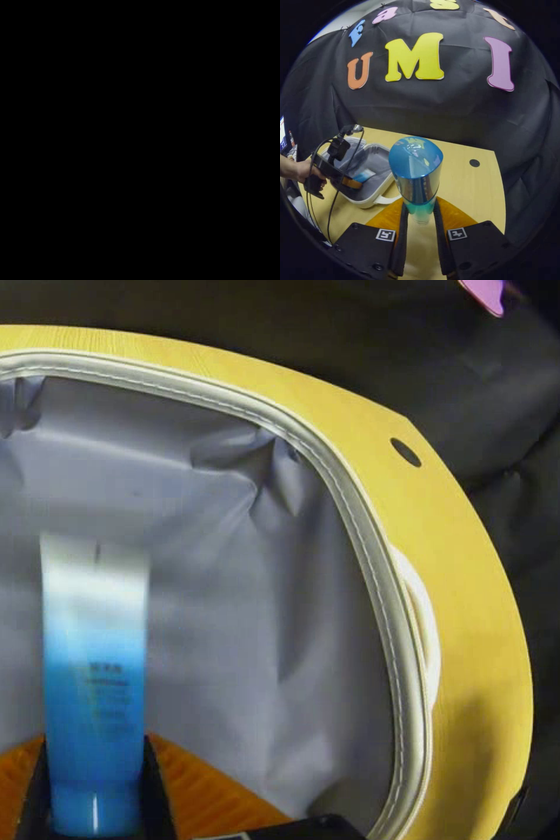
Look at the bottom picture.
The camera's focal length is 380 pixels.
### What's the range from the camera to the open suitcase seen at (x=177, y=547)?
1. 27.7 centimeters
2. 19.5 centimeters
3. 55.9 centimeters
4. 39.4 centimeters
2. 19.5 centimeters

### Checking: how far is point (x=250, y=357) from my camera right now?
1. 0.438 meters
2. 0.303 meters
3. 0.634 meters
1. 0.438 meters

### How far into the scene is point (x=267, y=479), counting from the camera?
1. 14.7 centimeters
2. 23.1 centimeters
2. 23.1 centimeters

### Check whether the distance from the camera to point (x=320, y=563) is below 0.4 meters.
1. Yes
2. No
1. Yes

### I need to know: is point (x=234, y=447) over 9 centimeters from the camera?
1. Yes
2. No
1. Yes

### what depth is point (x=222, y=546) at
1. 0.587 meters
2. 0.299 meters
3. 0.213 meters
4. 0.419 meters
3. 0.213 meters

